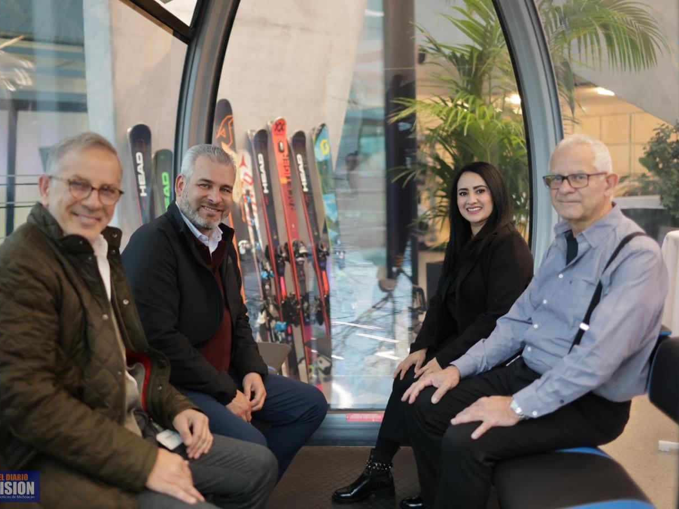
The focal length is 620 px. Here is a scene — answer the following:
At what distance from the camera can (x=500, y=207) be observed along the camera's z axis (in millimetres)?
2518

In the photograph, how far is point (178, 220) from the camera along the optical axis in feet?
7.19

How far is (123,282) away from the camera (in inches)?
65.7

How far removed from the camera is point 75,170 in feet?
4.91

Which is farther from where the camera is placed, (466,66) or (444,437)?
(466,66)

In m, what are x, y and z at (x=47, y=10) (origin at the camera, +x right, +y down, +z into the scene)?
(-1.19, -0.99, 2.51)

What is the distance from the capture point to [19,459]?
53.9 inches

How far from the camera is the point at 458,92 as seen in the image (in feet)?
11.5

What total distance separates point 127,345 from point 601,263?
1.38m

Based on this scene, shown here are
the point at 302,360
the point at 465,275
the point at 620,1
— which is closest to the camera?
the point at 465,275

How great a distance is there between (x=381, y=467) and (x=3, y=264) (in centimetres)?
170

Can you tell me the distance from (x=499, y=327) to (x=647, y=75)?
1.89m

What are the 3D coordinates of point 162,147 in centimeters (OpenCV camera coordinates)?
(-102, -62, 355)

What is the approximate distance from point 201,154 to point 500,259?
1.22 m

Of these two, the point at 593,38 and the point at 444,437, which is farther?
the point at 593,38

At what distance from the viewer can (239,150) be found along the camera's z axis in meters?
3.76

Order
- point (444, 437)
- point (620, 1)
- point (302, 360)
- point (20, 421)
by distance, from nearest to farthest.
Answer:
point (20, 421), point (444, 437), point (620, 1), point (302, 360)

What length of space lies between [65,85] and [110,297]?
1.49m

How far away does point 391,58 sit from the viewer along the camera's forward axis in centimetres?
354

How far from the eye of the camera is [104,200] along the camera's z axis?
60.8 inches

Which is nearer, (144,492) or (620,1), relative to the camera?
(144,492)

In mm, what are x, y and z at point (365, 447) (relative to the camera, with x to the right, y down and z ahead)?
(132, 987, 3141)

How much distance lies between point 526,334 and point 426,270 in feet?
5.19
